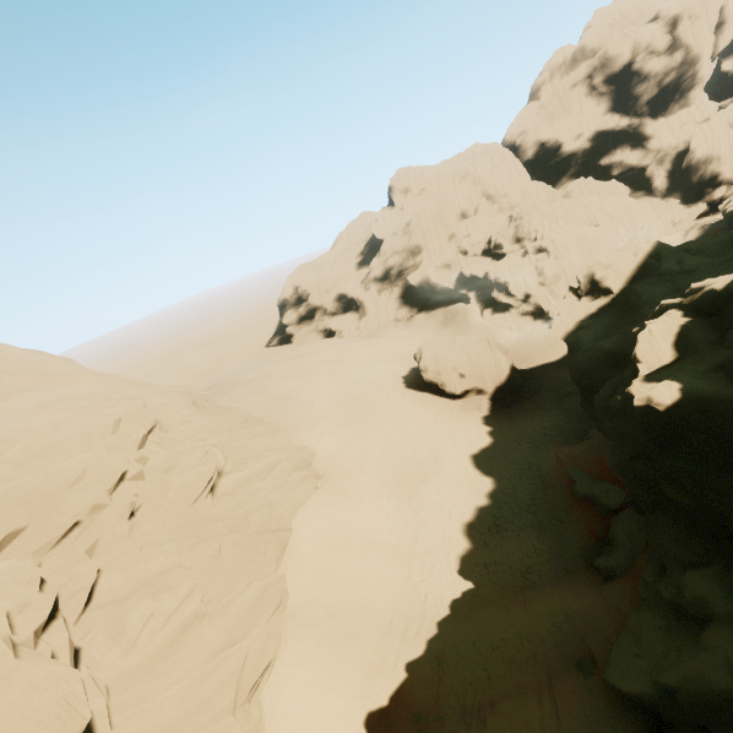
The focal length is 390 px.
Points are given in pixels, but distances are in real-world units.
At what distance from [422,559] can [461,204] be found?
6757 cm

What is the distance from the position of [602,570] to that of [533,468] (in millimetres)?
9280

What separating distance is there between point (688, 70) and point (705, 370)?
308 feet

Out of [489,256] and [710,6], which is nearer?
[489,256]

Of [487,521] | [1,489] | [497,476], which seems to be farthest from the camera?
[497,476]

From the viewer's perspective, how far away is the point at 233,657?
12.1m

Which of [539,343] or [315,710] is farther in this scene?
[539,343]

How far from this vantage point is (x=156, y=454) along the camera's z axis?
18829 millimetres

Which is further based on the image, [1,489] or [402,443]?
[402,443]

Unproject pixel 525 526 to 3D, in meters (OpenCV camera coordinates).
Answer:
(9.07, 9.11, 22.02)

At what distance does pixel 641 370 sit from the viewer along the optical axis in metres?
14.5

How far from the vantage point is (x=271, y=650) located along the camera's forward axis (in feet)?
42.6

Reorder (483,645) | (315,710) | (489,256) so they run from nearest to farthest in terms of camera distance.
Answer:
(315,710), (483,645), (489,256)

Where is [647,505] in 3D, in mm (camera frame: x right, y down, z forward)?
(10487, 5175, 14287)

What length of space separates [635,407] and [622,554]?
814 centimetres

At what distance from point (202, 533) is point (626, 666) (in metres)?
16.0

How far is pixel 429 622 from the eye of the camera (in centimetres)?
1753

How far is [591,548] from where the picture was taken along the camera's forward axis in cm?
1899

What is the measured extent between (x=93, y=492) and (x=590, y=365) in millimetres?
23878

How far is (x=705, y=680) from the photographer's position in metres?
9.89

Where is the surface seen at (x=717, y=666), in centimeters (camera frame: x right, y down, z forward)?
(921, 785, 996)

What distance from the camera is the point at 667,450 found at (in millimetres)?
12674

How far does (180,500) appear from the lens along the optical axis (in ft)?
57.6
